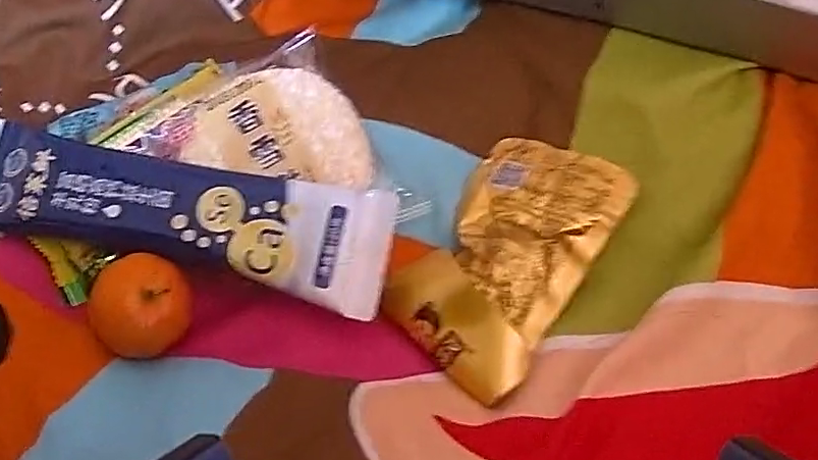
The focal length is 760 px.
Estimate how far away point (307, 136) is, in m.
0.277
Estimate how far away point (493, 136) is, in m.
0.308
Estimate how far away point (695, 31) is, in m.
0.312
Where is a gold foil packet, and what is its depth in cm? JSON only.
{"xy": [538, 211], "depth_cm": 27.8}
